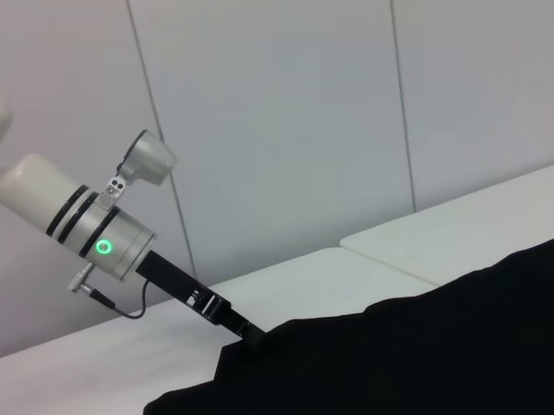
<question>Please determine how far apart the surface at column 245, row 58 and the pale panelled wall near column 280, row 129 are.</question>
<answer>119 millimeters.</answer>
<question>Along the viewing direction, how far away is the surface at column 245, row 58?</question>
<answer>817 millimeters.</answer>
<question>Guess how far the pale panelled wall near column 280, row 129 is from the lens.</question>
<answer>862 millimeters.</answer>
